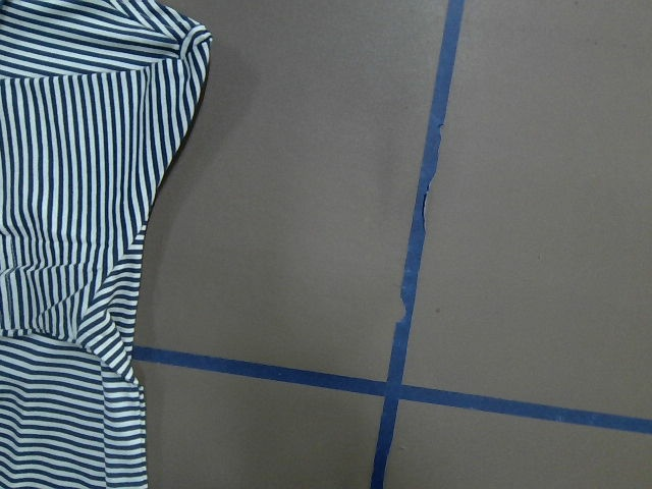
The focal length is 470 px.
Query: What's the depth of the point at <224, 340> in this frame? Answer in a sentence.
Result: In this image, the depth of the point at <224, 340> is roughly 311 millimetres.
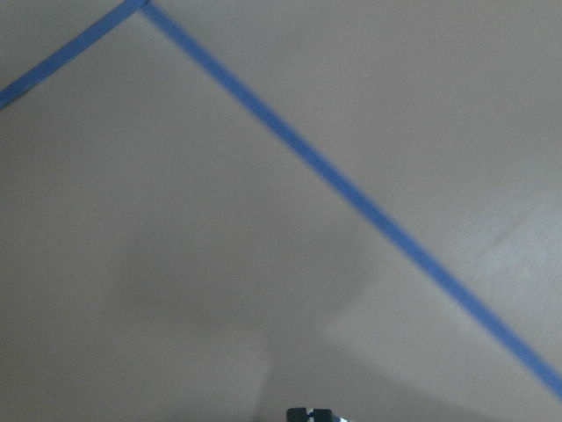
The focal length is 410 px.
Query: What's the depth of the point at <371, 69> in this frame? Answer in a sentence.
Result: In this image, the depth of the point at <371, 69> is roughly 254 millimetres.
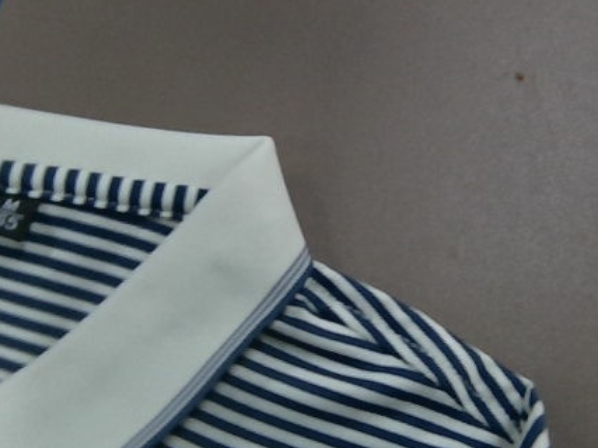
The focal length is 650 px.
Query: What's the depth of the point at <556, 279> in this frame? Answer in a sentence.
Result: In this image, the depth of the point at <556, 279> is roughly 198 millimetres.
